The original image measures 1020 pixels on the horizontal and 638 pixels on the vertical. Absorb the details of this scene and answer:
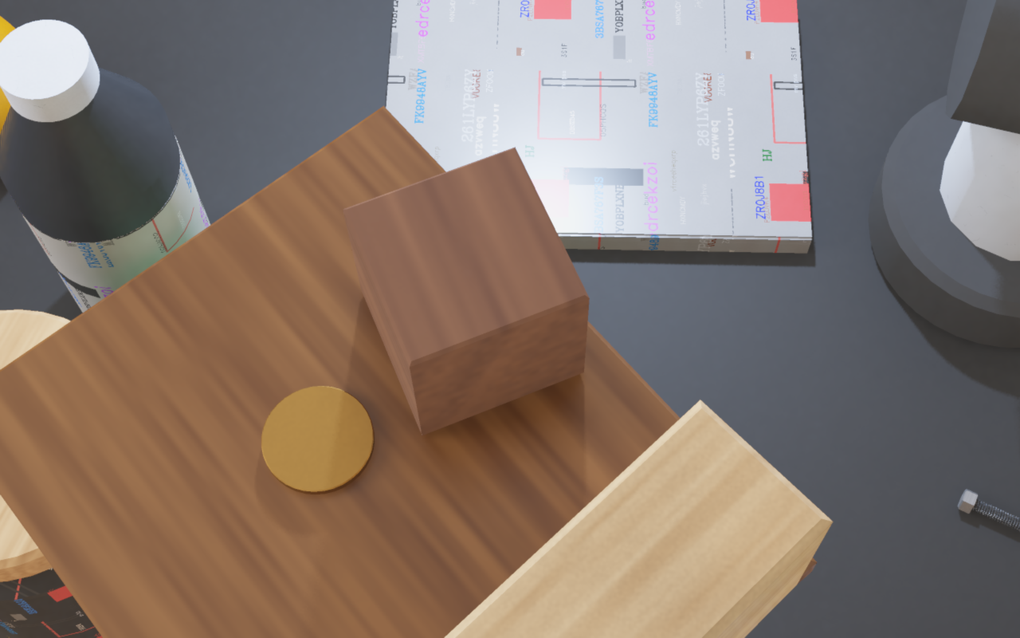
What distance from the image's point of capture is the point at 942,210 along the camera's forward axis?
1.951 feet

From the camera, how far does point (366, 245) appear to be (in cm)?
25.5

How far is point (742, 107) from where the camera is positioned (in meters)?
0.643

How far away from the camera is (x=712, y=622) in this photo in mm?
220

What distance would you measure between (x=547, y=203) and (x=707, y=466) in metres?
0.400

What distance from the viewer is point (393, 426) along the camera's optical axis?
275mm

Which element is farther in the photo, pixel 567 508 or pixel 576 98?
pixel 576 98

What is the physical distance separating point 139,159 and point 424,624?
291 mm

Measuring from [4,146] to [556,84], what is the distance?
0.241 metres

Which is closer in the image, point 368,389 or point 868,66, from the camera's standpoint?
point 368,389

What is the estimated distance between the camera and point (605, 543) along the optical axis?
226 millimetres

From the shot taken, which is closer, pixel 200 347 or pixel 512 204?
pixel 512 204

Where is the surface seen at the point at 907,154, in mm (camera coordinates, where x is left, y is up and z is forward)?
(-159, 66, 606)

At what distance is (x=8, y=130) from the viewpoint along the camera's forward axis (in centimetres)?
50.1

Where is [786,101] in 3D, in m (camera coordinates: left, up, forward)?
(-0.118, 0.092, 0.644)

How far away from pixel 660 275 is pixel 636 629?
16.16 inches

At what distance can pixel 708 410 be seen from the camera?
0.236m
